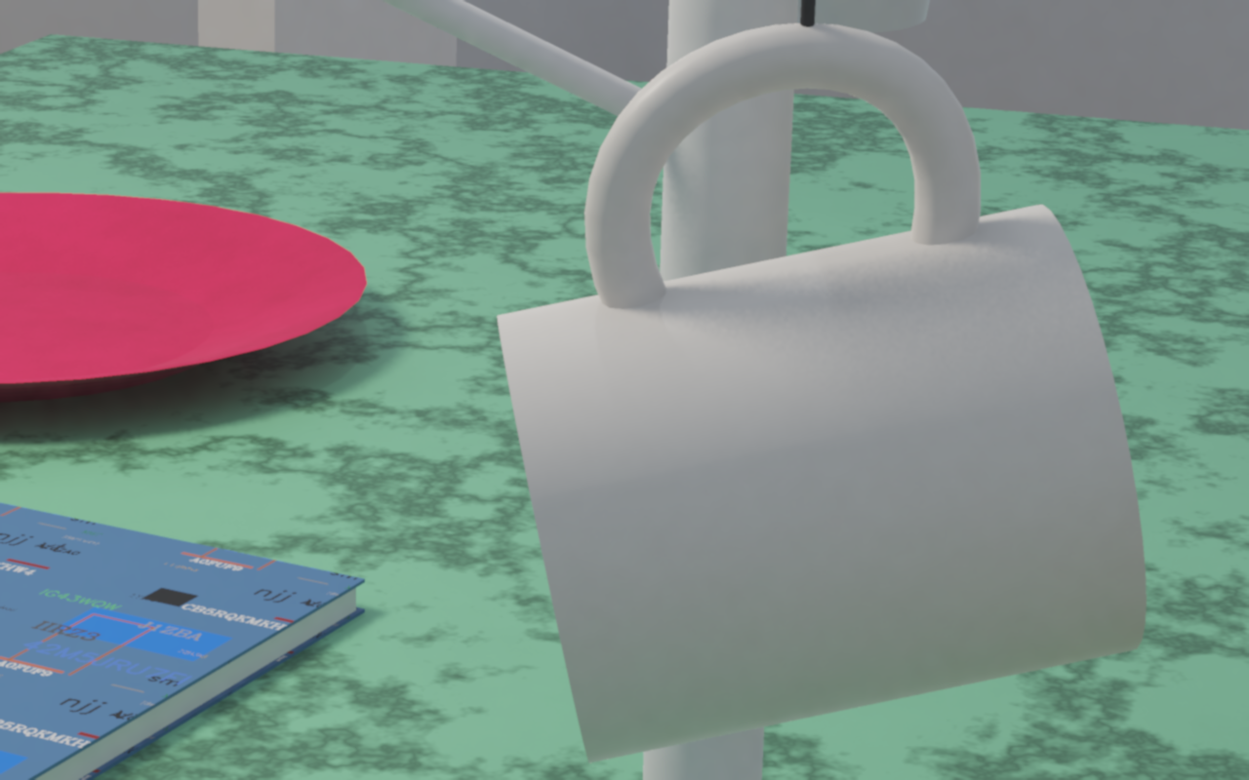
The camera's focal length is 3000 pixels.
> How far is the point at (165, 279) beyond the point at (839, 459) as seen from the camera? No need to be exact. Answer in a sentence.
The range offset of the point at (165, 279) beyond the point at (839, 459) is 67 cm.
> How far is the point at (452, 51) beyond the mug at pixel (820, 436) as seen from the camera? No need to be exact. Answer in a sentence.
The range offset of the point at (452, 51) beyond the mug at pixel (820, 436) is 231 cm.
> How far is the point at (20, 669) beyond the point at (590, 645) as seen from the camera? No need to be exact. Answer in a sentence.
The range offset of the point at (20, 669) beyond the point at (590, 645) is 30 cm.
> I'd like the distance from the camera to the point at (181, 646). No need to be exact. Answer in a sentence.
The z-distance from the camera to the point at (181, 646) is 75 cm.
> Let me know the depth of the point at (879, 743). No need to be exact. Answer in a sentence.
The depth of the point at (879, 743) is 73 cm.
